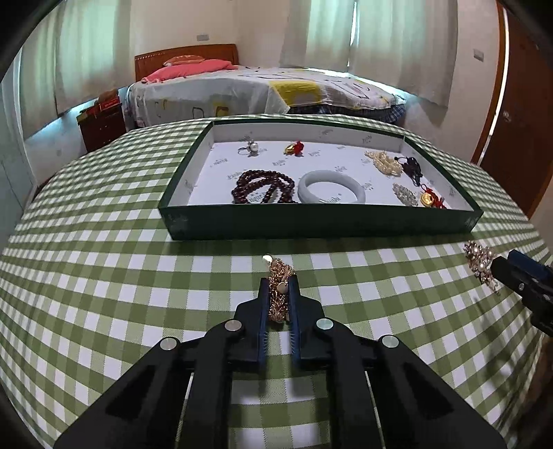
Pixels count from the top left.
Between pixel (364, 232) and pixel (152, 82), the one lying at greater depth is pixel (152, 82).
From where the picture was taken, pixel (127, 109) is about one hundred forty-nine centimetres away.
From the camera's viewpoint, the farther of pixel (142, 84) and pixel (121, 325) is pixel (142, 84).
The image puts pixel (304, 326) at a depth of eight centimetres.
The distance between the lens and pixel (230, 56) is two hundred one centimetres.
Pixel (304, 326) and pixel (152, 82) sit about two hundred seventeen centimetres from each other.
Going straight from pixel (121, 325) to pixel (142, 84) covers two hundred twenty-two centimetres.
